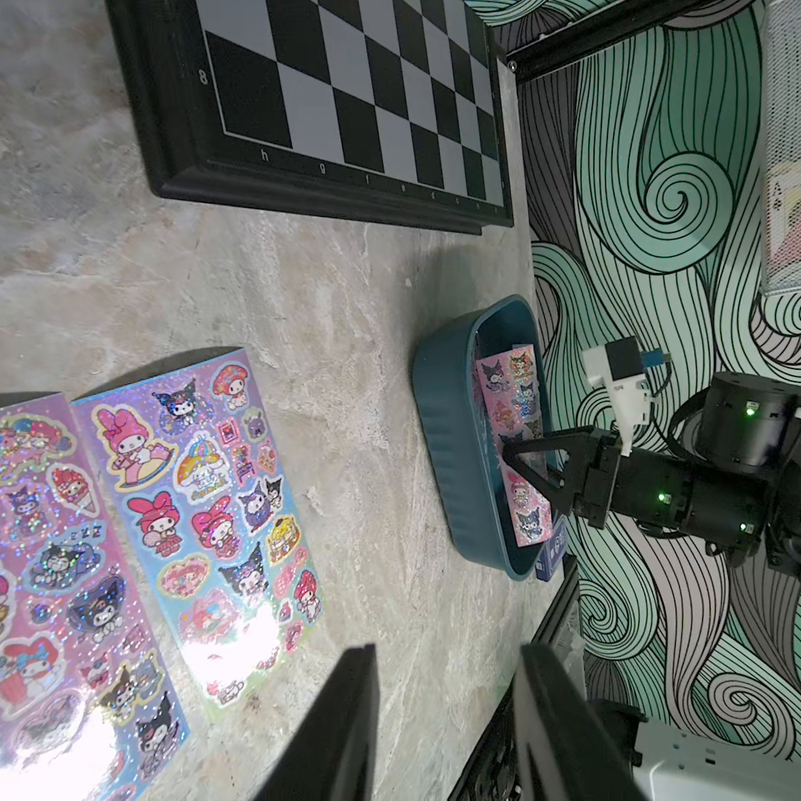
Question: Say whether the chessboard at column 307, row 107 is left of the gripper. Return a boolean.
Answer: True

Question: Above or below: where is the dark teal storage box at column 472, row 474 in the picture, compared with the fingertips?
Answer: Above

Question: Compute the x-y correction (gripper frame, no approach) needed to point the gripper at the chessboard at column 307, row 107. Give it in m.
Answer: Left: 0.079 meters, up: 0.115 meters

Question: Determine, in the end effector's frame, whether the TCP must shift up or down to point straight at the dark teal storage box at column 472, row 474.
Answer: Down

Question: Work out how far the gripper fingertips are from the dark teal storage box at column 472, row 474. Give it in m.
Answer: 0.290 meters

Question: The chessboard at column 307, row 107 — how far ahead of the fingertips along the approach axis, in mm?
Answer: 233 millimeters

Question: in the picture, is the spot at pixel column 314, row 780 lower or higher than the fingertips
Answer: Lower

